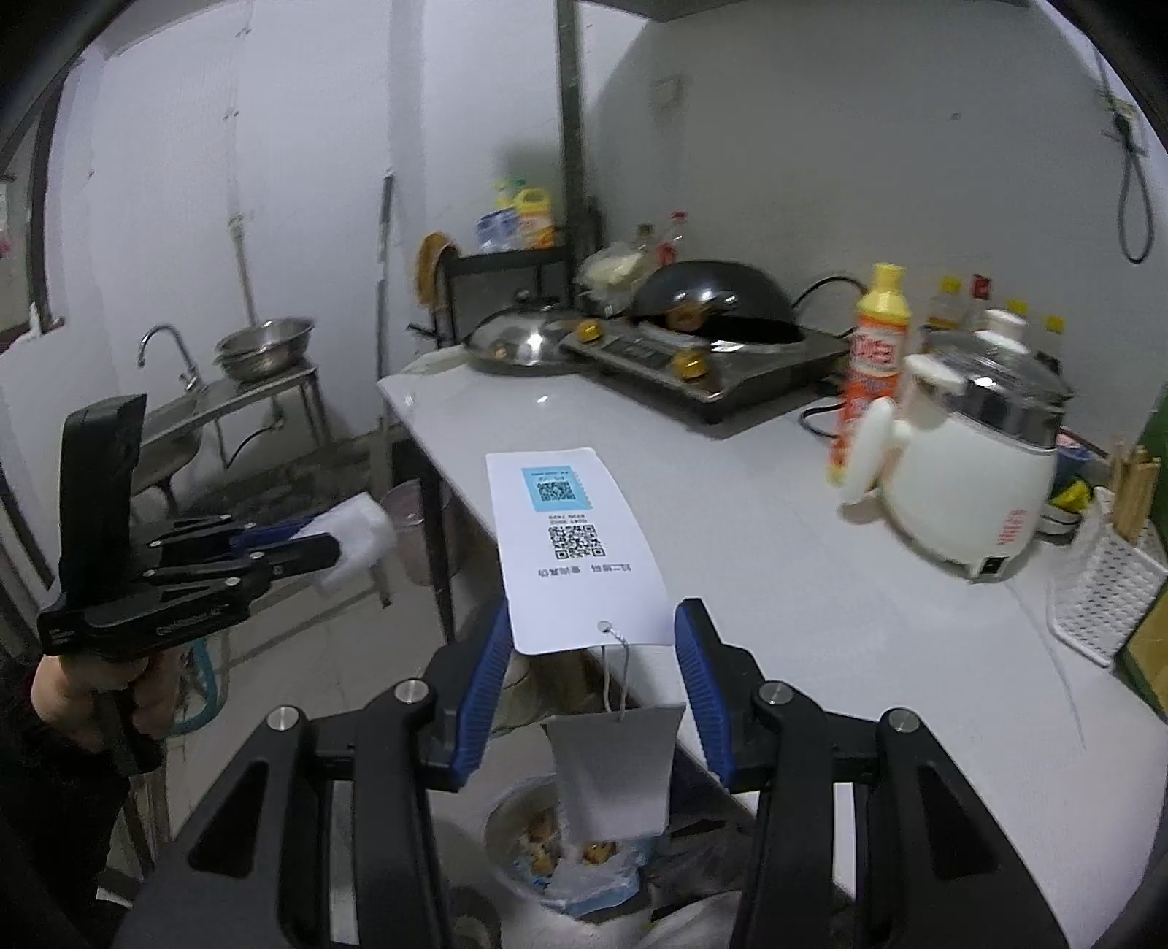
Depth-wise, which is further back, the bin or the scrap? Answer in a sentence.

Measured from the camera, the farther of the bin and the scrap is the bin.

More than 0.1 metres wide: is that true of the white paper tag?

no

